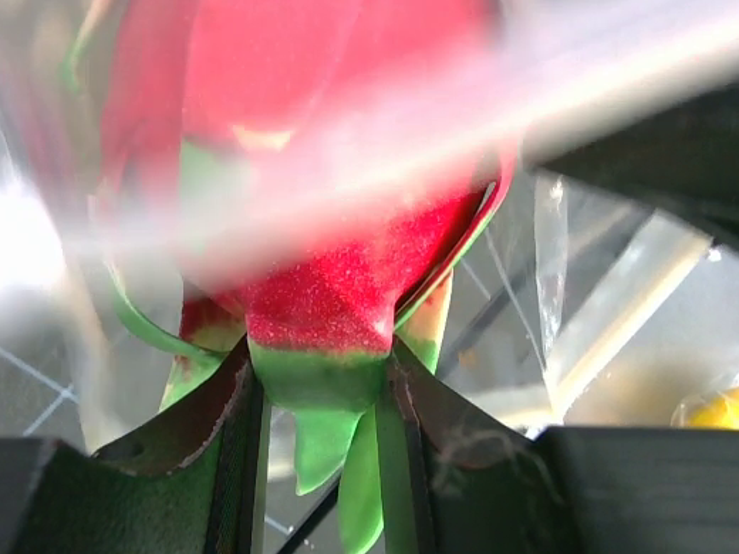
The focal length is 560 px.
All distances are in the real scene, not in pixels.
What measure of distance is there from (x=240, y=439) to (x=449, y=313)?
0.324m

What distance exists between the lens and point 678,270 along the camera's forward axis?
0.505 m

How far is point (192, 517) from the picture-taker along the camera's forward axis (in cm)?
5.4

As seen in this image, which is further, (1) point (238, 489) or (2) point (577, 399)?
(2) point (577, 399)

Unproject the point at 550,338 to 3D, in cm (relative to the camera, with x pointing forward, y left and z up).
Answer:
(44.2, -14.0, -4.8)

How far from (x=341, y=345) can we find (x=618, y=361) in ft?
1.495

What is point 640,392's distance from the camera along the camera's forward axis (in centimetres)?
52.6

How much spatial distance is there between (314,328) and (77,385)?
8.75 inches

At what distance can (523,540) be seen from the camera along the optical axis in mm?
41

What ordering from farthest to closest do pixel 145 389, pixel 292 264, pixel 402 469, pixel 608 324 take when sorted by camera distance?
1. pixel 608 324
2. pixel 145 389
3. pixel 292 264
4. pixel 402 469

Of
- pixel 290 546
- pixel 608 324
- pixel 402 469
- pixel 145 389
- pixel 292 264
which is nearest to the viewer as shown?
pixel 402 469

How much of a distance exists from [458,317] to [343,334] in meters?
0.292

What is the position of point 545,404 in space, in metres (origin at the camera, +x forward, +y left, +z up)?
(0.454, -0.139, -0.101)

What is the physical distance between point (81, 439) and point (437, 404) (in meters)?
0.262

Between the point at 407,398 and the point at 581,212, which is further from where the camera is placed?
the point at 581,212

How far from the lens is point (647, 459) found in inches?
1.36

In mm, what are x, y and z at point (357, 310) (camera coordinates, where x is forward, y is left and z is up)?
(111, 3, -7)

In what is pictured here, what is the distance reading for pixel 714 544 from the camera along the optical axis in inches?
1.25

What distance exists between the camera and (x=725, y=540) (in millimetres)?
32

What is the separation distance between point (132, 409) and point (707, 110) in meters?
0.295

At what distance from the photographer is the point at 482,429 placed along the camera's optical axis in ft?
0.261

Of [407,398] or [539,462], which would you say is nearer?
[539,462]

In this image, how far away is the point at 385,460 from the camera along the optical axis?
101 millimetres
